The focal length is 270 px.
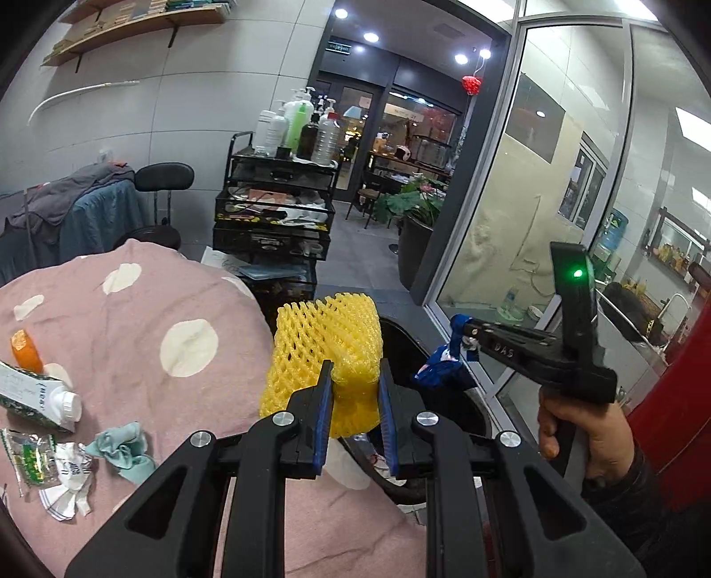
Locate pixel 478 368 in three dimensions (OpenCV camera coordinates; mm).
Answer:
(662, 383, 1349)

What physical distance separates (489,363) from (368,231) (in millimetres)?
2405

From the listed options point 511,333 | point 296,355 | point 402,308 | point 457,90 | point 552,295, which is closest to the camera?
point 296,355

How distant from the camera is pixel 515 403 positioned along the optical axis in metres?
1.14

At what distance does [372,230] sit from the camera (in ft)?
11.32

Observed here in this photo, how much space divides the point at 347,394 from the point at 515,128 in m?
1.82

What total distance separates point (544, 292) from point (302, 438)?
8.853 ft

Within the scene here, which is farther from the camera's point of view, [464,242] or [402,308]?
[402,308]

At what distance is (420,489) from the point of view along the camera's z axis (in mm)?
234

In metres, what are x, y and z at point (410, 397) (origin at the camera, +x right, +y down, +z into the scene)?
(0.019, 0.036, 0.093)

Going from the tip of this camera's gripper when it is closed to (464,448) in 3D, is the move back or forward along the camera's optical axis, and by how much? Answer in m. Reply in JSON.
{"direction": "back", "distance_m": 0.069}

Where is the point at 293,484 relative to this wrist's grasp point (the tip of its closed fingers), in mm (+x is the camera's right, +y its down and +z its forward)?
(-45, 99, 29)

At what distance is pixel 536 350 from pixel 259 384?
0.23 m

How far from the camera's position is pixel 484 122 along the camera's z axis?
1208mm

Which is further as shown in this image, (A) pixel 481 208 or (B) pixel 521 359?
(A) pixel 481 208

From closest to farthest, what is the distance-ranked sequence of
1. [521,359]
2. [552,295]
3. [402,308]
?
1. [521,359]
2. [402,308]
3. [552,295]

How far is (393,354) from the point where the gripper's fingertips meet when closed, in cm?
36.3

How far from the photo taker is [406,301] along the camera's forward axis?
1899mm

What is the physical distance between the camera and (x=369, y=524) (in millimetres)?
152

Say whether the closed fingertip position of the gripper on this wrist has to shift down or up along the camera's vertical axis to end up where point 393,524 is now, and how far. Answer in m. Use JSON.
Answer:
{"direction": "down", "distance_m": 0.153}

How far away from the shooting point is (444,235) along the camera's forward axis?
1.61 meters

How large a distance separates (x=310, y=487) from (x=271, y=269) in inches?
28.57

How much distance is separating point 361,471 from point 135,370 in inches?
9.62

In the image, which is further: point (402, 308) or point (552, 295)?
point (552, 295)

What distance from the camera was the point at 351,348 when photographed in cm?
12.3

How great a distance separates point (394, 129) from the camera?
3871mm

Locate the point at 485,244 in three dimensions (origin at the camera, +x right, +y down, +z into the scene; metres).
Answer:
(0.857, -0.358, 1.647)
